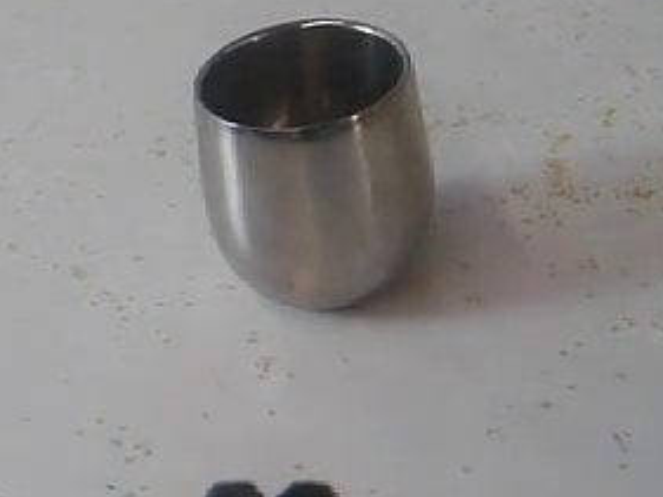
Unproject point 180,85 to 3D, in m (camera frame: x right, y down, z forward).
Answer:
(-0.066, -0.071, 0.505)

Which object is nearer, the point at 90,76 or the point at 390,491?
the point at 390,491

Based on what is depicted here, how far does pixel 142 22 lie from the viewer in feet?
1.84

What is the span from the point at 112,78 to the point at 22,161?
6.8 centimetres

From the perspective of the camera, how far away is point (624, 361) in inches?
13.52

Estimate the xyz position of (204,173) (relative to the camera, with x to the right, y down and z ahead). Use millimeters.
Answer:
(-40, -24, 362)

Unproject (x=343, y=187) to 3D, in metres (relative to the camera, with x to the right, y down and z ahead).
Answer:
(0.003, -0.018, 0.336)

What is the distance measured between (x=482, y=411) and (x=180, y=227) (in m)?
0.14

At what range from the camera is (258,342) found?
0.37 metres

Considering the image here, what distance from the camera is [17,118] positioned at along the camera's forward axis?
1.647ft

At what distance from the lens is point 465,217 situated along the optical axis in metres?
0.41

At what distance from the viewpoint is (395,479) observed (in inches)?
12.43

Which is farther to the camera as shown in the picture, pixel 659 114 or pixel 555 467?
pixel 659 114

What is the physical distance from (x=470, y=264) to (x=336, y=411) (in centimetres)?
7.7

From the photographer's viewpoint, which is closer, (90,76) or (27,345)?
(27,345)

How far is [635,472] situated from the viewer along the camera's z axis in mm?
310

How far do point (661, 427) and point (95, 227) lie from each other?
0.21 meters

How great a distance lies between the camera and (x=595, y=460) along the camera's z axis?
0.32m

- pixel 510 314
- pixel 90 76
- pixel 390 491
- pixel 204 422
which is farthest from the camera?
pixel 90 76

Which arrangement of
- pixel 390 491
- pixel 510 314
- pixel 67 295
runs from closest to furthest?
pixel 390 491 < pixel 510 314 < pixel 67 295

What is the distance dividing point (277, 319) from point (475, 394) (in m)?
0.07

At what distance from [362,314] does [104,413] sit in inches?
3.44

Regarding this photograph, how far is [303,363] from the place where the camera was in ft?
1.17
